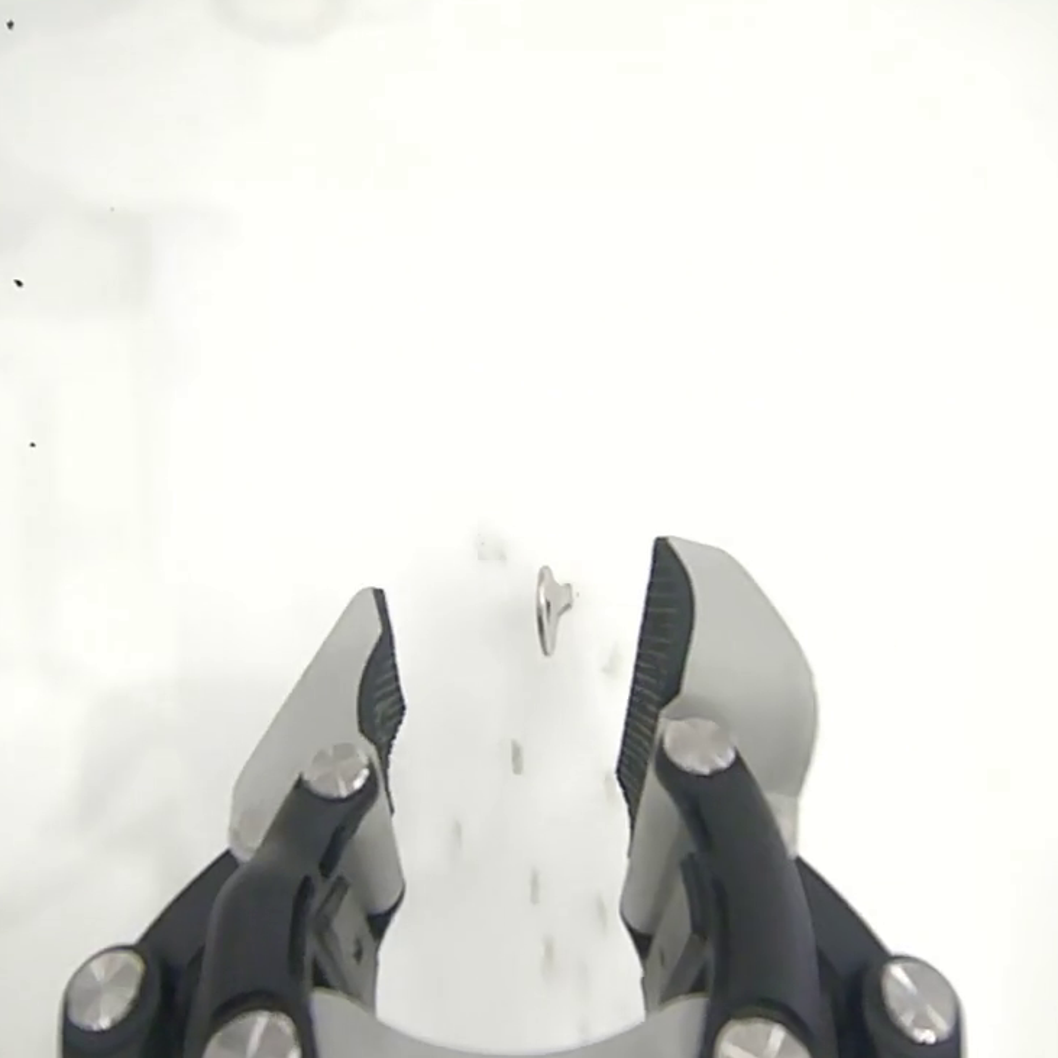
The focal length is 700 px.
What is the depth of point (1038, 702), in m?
0.188
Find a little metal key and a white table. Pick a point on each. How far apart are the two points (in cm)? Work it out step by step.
Little metal key: at (550, 602), depth ≈ 17.0 cm
White table: at (856, 297), depth ≈ 19.5 cm
Offset in the image plane ≈ 12.6 cm
Depth offset = 19.5 - 17.0 = 2.5 cm
Total distance = sqrt(offset in the image plane^2 + depth offset^2) = sqrt(12.6^2 + 2.5^2) = 12.8 cm
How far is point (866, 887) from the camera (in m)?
0.174
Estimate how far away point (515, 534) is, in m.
0.173
